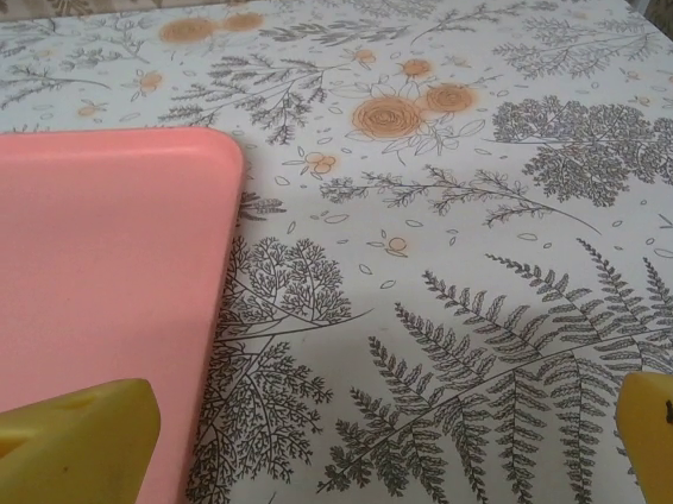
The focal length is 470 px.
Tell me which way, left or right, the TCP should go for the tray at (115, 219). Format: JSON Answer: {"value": "left"}
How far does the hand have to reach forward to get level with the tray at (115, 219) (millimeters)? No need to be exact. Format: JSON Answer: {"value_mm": 126}
